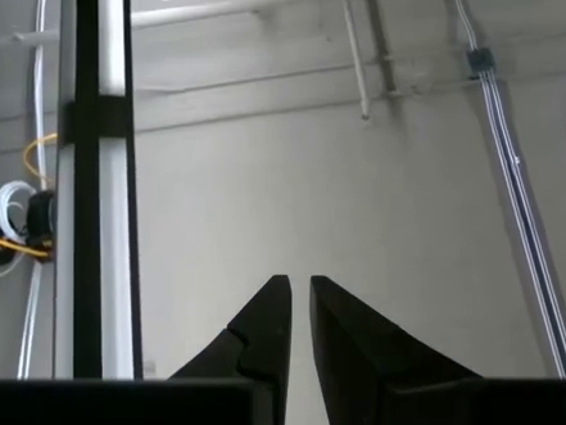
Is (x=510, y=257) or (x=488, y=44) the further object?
(x=488, y=44)

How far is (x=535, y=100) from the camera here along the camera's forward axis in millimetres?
416

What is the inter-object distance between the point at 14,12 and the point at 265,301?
555 mm

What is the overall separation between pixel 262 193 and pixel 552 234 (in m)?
0.271

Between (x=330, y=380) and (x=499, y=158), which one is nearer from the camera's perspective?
(x=330, y=380)

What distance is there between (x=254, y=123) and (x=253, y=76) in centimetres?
5.4

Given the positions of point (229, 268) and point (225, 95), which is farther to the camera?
point (225, 95)

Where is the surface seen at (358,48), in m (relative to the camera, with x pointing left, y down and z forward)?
(-0.078, -0.171, 0.438)

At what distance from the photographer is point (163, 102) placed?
43.7 centimetres

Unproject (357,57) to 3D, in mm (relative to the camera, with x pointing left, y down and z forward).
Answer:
(-76, -160, 433)

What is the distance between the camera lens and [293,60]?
43.9 centimetres

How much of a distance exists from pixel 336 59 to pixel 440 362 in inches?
16.39

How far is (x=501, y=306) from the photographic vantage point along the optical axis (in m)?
0.378

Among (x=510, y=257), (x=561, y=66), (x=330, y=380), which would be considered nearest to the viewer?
(x=330, y=380)

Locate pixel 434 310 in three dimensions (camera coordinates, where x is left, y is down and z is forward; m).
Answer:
(-0.136, 0.088, 0.379)

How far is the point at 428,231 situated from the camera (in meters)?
0.395

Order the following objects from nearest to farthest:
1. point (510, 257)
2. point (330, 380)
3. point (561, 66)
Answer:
1. point (330, 380)
2. point (510, 257)
3. point (561, 66)

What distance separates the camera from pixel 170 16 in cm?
45.6

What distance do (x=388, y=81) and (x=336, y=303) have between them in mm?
385

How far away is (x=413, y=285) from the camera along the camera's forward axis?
15.17 inches

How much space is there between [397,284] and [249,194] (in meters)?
0.163

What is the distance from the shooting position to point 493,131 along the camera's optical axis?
41.2cm

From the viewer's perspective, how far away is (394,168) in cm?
40.9
